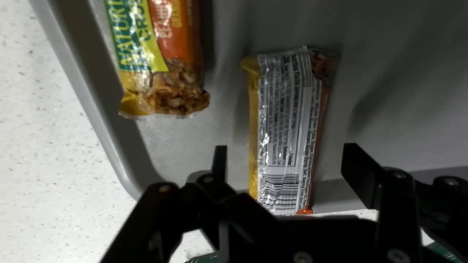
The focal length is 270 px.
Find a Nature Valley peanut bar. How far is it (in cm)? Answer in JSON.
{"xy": [157, 48], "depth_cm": 12.6}
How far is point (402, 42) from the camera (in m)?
0.153
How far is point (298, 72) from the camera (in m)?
0.140
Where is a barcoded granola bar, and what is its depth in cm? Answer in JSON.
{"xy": [284, 126], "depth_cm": 15.0}
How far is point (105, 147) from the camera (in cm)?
17.1
